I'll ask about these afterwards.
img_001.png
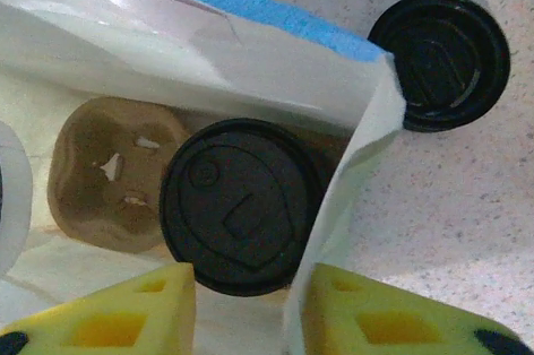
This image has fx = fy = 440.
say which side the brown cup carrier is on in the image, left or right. left
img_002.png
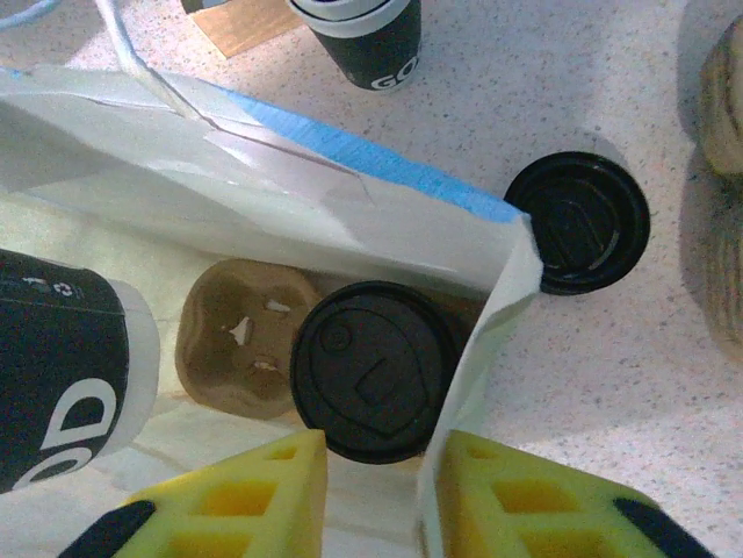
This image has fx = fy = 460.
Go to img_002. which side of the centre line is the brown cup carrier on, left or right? left
